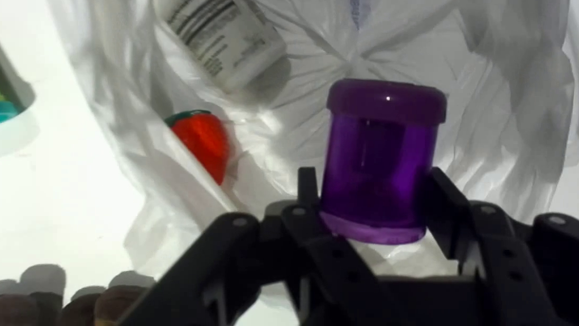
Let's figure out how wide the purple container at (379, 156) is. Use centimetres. 3.9 centimetres.
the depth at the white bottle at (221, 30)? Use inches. 7.8 inches.
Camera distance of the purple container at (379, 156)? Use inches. 5.5 inches.
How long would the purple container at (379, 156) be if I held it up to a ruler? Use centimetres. 5.8 centimetres.
